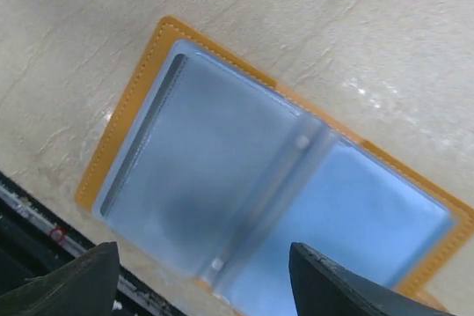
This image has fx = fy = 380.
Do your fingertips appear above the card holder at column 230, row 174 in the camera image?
no
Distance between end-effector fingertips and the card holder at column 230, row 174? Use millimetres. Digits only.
42
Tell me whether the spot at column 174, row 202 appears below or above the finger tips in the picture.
above
